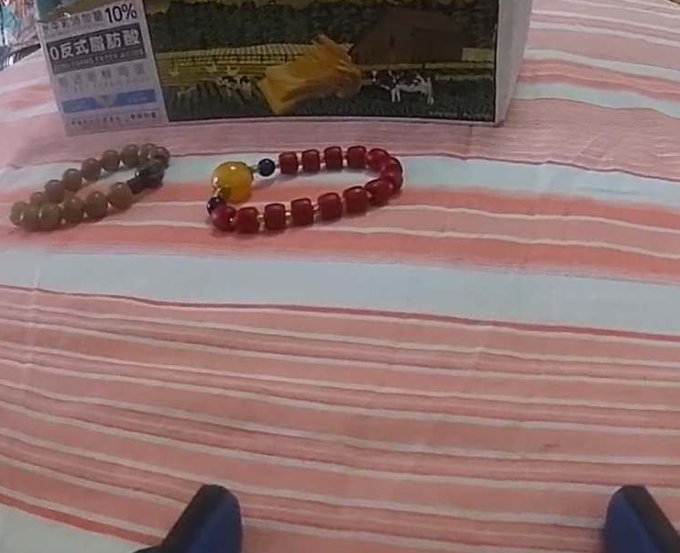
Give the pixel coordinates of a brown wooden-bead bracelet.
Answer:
(88, 204)

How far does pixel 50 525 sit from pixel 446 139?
0.226 m

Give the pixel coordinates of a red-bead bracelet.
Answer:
(340, 204)

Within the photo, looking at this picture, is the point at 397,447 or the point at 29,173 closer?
the point at 397,447

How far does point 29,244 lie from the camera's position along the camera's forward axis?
0.228 meters

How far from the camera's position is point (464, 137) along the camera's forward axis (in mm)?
263

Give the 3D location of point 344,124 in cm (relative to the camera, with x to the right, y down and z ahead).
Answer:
(0.1, -7.9, 28.8)

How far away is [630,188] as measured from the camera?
0.711ft

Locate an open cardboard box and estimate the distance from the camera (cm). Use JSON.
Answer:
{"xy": [294, 52], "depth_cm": 27.4}

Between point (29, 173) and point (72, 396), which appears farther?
point (29, 173)

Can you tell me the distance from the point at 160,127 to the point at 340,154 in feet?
0.448

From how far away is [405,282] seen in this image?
0.583 ft

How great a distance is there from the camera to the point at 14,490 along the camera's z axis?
0.126m

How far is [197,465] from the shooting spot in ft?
0.425

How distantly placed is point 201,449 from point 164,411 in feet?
0.060

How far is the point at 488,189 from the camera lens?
22.2cm

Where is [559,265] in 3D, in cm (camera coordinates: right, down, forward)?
(7.3, -0.5, 17.8)

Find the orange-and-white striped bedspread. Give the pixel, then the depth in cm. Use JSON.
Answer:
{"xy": [615, 346], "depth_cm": 14.7}

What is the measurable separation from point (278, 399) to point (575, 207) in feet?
0.454

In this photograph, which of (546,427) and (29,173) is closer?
(546,427)

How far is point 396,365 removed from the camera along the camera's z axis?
150 mm
